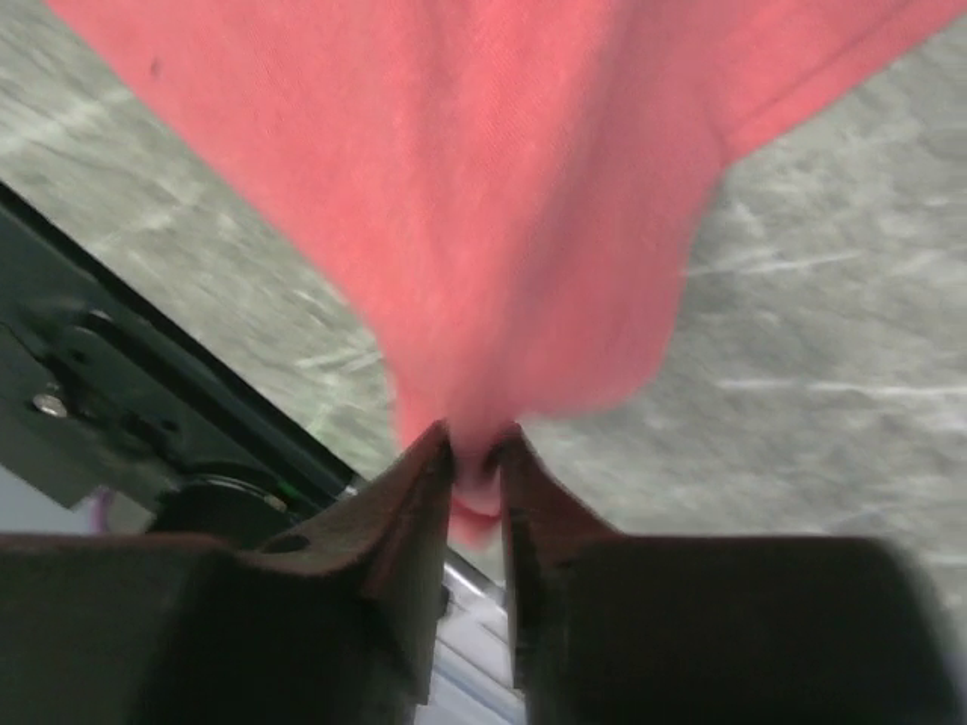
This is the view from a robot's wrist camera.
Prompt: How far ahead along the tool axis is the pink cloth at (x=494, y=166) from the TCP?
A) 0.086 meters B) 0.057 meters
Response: B

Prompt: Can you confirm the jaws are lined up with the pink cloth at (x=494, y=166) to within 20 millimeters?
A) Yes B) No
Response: B

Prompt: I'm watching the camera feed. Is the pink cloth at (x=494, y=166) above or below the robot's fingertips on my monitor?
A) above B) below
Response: A

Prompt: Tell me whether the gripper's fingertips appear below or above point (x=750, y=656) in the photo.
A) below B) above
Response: B

